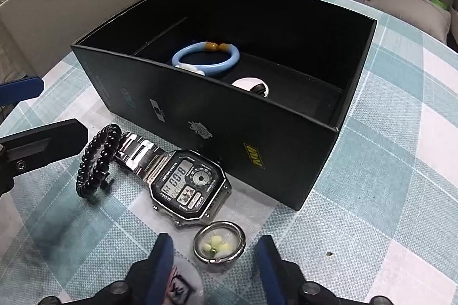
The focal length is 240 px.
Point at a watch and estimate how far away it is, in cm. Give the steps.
Position in the image: (188, 186)
Edge pixels: (152, 201), (186, 149)
Span in pixels = √((186 − 152)² + (201 − 149)²) = 62 px
Actual span ≈ 3.5 cm
Distance from the camera = focal length × actual span / span in pixels = 240 × 3.5 / 62 = 13.5 cm
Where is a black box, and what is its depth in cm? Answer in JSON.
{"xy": [307, 47], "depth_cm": 15.8}
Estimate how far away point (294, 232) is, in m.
0.128
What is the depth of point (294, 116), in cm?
7.7
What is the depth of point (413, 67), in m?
0.186
